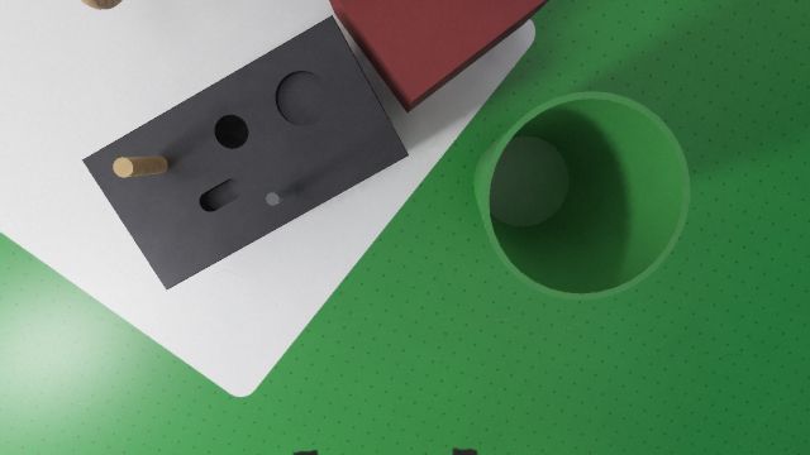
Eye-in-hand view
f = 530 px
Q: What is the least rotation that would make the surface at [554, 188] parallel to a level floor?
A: 0°.
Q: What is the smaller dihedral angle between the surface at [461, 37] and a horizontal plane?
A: 0°.
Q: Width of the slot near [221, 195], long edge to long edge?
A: 1.0 cm.
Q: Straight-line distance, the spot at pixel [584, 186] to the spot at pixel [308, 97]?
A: 17.1 cm.
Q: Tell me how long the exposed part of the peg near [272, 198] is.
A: 4.0 cm.
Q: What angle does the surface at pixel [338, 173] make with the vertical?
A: 90°.
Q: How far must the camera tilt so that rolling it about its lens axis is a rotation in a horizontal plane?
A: 9°.
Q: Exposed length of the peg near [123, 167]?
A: 3.5 cm.
